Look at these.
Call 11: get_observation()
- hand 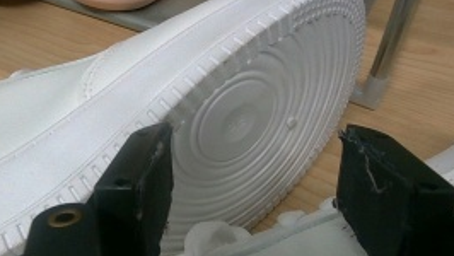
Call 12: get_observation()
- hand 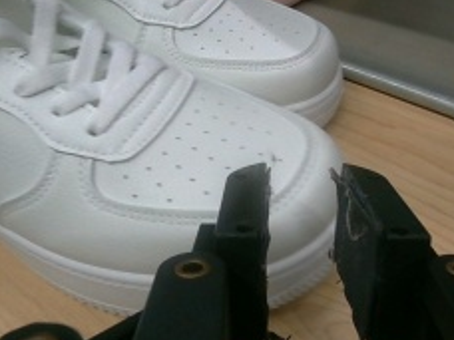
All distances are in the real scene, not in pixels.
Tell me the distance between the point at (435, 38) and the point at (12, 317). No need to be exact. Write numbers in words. twelve inches
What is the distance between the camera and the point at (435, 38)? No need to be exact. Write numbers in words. twelve inches
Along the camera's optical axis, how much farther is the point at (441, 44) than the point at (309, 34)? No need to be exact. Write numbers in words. three inches
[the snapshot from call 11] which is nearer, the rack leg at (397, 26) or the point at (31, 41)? the rack leg at (397, 26)
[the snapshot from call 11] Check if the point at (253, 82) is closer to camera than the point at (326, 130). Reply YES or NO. YES
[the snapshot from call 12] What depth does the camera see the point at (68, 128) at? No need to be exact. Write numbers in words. six inches
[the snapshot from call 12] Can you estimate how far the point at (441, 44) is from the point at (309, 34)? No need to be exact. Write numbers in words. five inches
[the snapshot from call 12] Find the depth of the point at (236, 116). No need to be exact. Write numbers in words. seven inches
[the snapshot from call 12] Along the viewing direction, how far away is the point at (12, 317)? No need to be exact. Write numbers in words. seven inches
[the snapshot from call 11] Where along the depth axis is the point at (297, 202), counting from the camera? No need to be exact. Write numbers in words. eight inches
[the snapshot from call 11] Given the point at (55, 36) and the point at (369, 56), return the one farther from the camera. the point at (55, 36)
